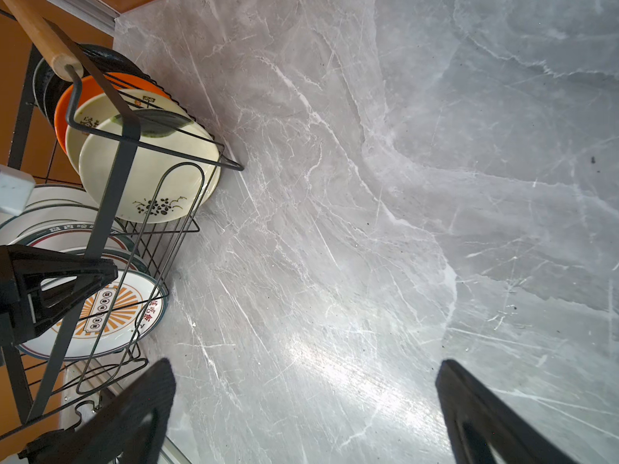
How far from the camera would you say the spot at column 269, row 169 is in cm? The depth is 33.8 cm.
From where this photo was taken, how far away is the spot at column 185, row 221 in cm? About 41.2 cm.
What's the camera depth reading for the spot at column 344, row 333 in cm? About 28.4 cm.
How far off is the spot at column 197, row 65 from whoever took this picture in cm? Approximately 41.6 cm.
